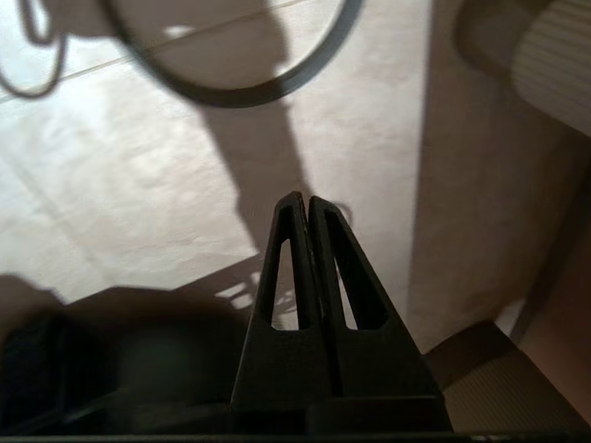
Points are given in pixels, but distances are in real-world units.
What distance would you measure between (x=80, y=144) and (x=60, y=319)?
26.0cm

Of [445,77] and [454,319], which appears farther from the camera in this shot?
[454,319]

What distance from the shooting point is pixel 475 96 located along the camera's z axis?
0.57m

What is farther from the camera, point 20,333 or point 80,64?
point 20,333

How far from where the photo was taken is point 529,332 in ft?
3.56

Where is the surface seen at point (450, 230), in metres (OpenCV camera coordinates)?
(0.292, 0.017, 0.767)

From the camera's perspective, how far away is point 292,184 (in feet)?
1.78

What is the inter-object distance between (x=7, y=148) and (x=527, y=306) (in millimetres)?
1151

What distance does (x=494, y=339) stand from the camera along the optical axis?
3.612ft

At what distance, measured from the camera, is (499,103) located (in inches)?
23.48

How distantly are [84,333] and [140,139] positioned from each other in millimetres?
308

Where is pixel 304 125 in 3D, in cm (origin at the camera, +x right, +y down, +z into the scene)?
(1.0, -11.9, 49.0)

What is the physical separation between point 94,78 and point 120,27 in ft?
0.18

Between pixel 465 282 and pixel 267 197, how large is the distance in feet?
1.96

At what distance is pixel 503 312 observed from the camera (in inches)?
43.37

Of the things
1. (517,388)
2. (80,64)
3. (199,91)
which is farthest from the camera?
(517,388)

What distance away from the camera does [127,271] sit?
1.744 ft

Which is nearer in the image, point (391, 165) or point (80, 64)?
point (80, 64)

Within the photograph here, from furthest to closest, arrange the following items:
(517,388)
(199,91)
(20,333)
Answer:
(517,388) → (20,333) → (199,91)

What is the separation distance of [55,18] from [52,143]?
119 mm

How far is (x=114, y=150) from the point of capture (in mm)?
416

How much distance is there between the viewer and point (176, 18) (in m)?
0.36

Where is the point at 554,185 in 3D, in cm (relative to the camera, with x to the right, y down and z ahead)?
(50.9, -7.1, 80.2)
